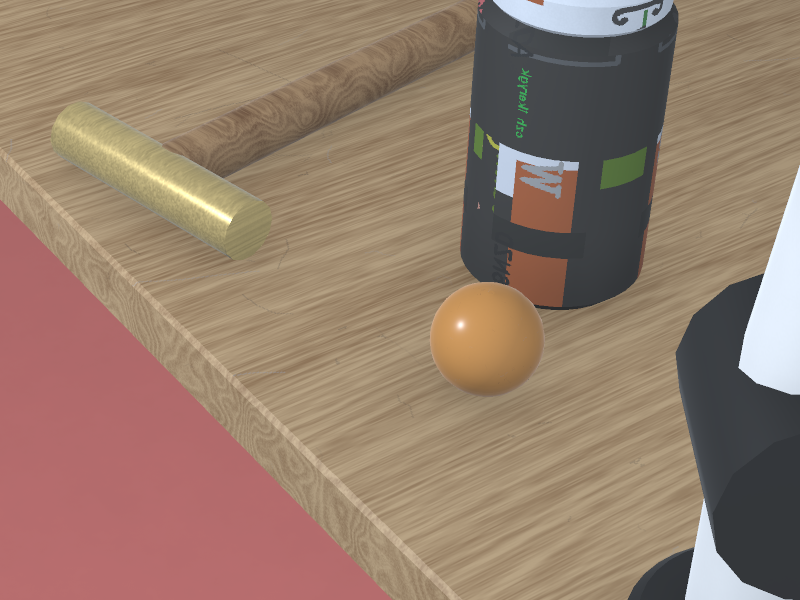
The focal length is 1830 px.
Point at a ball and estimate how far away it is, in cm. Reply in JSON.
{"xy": [487, 339], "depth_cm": 66.0}
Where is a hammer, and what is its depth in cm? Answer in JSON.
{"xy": [252, 133], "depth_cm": 79.5}
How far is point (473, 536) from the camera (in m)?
0.63
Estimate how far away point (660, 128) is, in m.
0.70
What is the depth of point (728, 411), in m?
0.48
